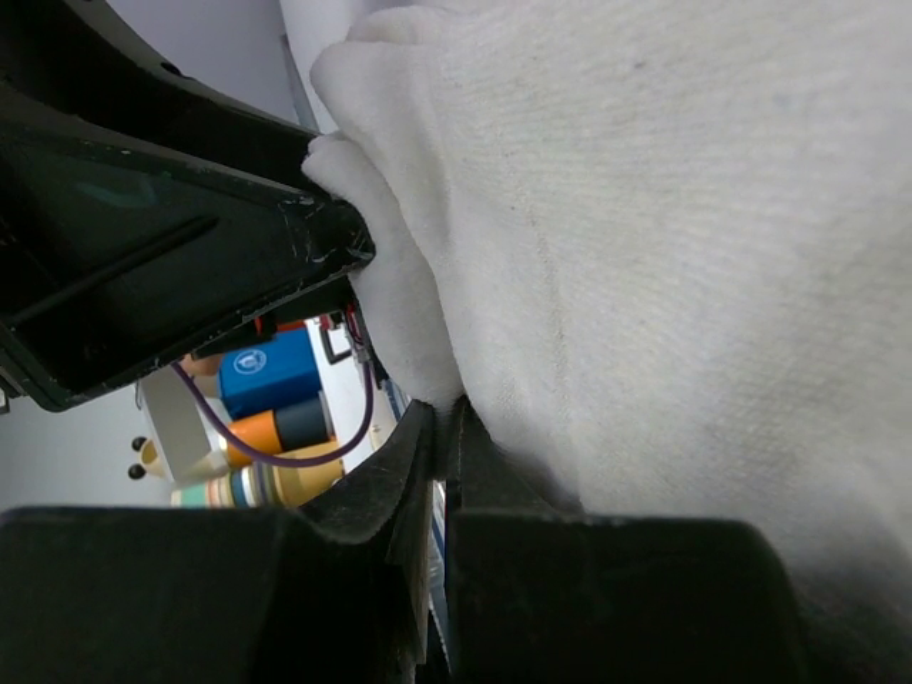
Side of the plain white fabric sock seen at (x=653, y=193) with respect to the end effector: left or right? right
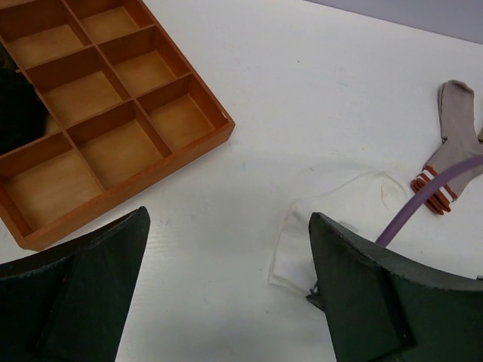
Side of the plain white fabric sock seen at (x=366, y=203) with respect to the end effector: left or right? right
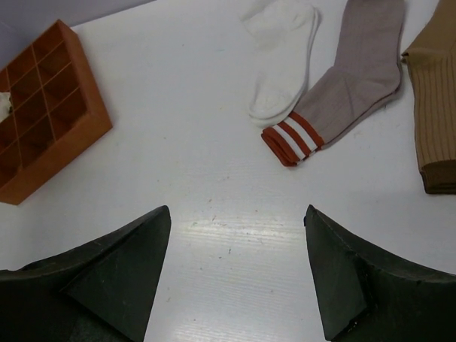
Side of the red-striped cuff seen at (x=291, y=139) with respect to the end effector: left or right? right
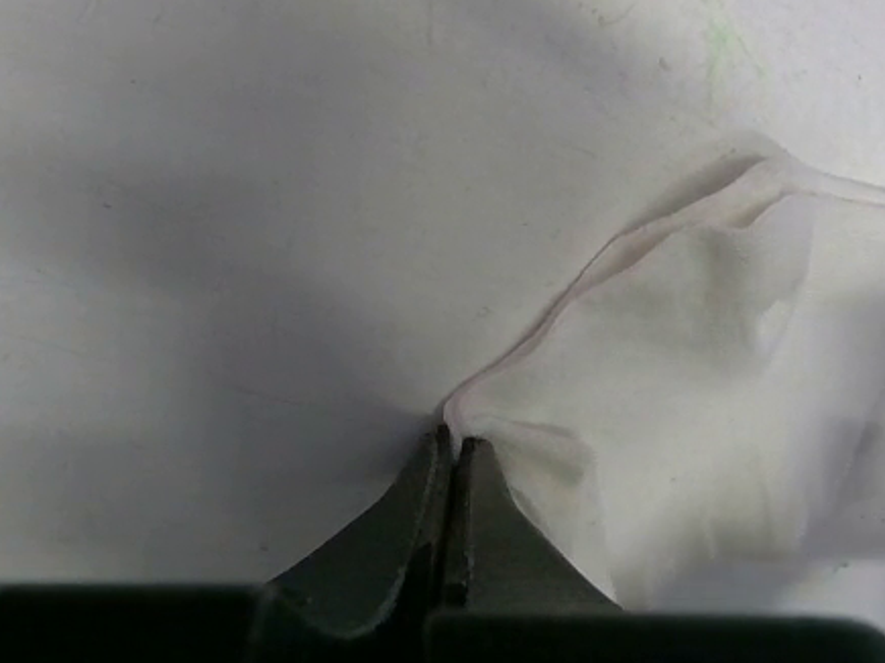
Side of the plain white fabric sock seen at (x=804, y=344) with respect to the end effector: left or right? right
